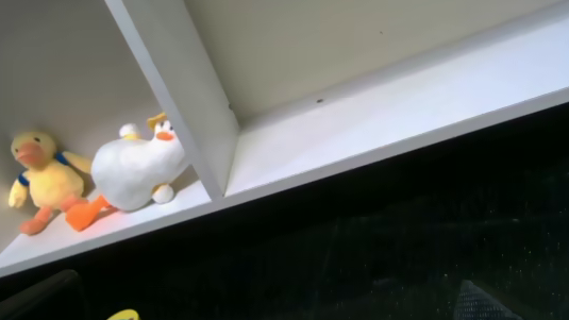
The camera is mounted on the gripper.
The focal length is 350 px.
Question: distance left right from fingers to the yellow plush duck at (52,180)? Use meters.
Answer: left by 0.260 meters

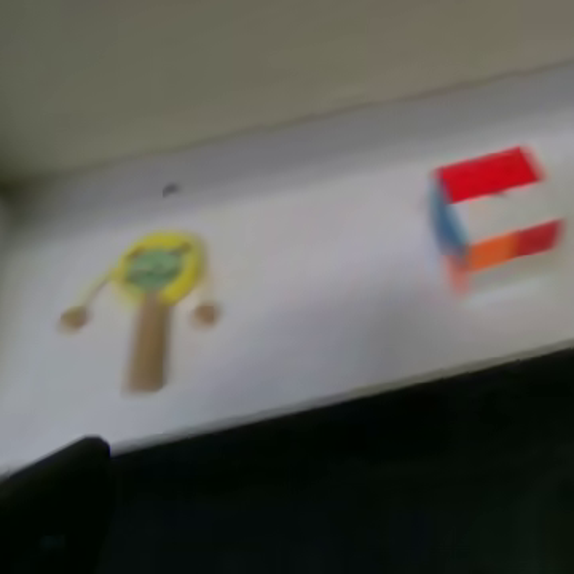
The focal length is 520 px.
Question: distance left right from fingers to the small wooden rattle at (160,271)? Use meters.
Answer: left by 0.125 meters

